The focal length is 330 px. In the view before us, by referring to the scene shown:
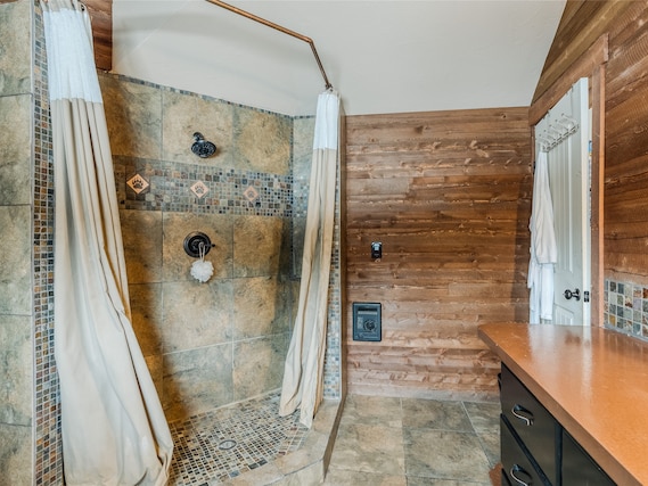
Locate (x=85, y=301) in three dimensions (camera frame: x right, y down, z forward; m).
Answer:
(-0.95, 0.23, 1.31)

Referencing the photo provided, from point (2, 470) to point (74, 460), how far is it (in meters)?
0.24

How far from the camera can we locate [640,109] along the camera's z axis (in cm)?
121

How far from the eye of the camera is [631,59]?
126 cm

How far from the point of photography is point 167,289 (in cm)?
194

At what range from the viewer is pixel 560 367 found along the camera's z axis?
3.04ft

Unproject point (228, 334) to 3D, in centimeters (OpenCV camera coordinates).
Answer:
(-63, 60, 214)

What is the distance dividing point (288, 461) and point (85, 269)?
1.27 metres

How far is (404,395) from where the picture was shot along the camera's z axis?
2498mm

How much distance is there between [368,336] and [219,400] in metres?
1.13

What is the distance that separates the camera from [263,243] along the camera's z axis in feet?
7.42

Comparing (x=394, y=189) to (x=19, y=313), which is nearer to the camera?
(x=19, y=313)

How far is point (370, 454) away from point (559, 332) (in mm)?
1230

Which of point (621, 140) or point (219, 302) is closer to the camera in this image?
point (621, 140)

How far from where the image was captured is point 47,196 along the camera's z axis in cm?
129

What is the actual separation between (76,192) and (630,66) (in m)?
2.23

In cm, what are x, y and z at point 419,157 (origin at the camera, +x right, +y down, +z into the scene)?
(73, -65, 247)

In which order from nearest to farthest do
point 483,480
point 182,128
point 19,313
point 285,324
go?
point 19,313 → point 483,480 → point 182,128 → point 285,324

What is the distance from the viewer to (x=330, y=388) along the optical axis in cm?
225

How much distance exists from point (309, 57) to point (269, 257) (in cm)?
135

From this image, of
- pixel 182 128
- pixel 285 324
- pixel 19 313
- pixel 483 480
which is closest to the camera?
pixel 19 313

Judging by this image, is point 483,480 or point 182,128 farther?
point 182,128

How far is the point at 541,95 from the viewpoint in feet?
7.01
